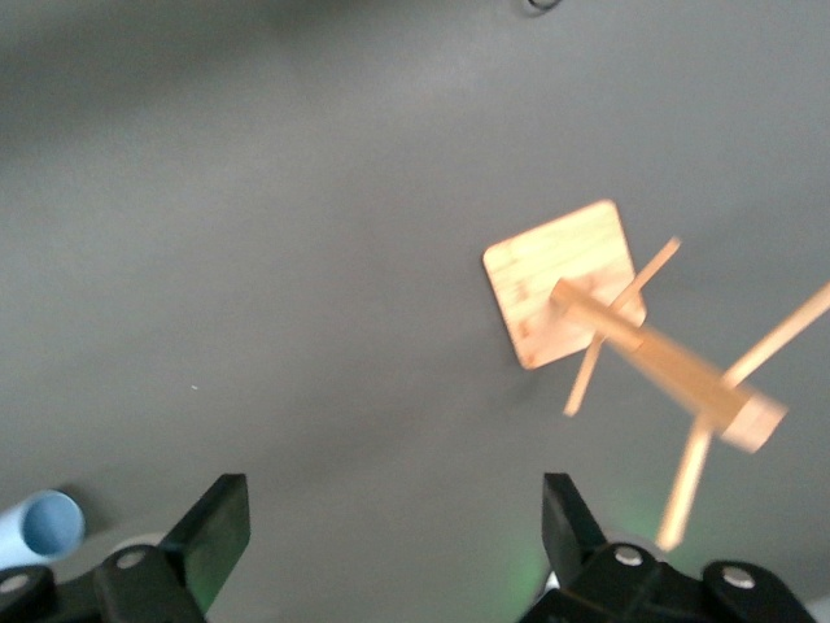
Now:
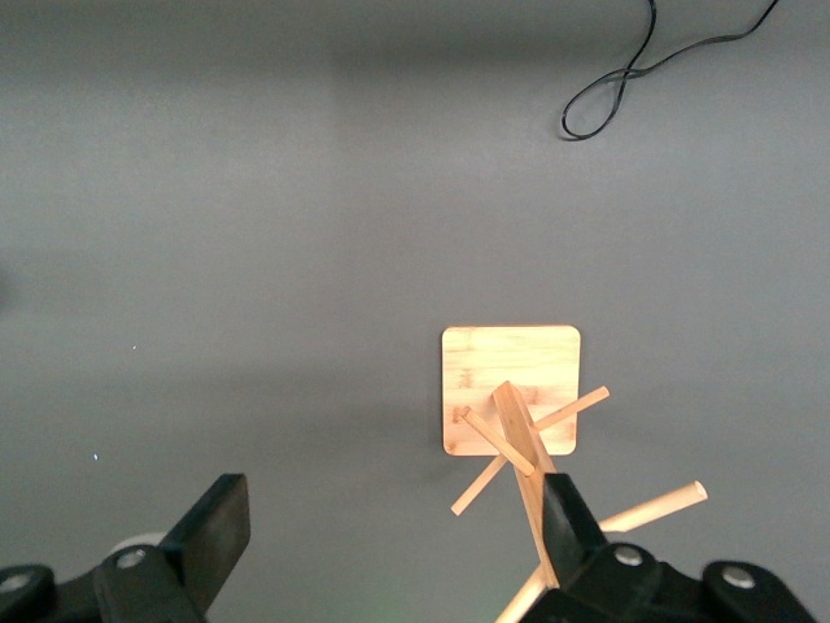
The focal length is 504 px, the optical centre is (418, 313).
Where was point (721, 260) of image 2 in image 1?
[728, 78]
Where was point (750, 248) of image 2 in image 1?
[753, 54]
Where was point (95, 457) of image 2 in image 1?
hidden
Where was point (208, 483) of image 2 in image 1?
[314, 484]
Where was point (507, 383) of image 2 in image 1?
[562, 280]
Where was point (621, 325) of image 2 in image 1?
[650, 181]
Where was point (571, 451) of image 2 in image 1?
[642, 321]
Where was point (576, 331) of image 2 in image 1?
[609, 204]
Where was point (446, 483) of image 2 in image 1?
[538, 396]
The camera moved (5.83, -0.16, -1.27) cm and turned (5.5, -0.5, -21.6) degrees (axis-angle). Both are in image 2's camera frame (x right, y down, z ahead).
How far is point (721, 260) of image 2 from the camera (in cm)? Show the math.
In image 1: (728, 78)
Lens distortion: small
Without the rotation = (728, 78) rotated by (-5.5, 0.5, 21.6) degrees = (780, 259)
Parallax in x = 780 - 721 = 59 px
Pixels from centre = 780 - 418 = 362 px
Depth = (focal length × move right - pixels from centre × move ahead) / parallax = (504 × 5.83 - 362 × (-1.27)) / 59 = (2938.32 - (-459.74)) / 59 = 3398.06 / 59 = 57.6 cm
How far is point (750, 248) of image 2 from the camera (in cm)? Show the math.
In image 1: (753, 54)
Lens distortion: small
Without the rotation = (753, 54) rotated by (-5.5, 0.5, 21.6) degrees = (810, 246)
Parallax in x = 810 - 750 = 60 px
Pixels from centre = 810 - 418 = 392 px
Depth = (focal length × move right - pixels from centre × move ahead) / parallax = (504 × 5.83 - 392 × (-1.27)) / 60 = (2938.32 - (-497.84)) / 60 = 3436.16 / 60 = 57.3 cm
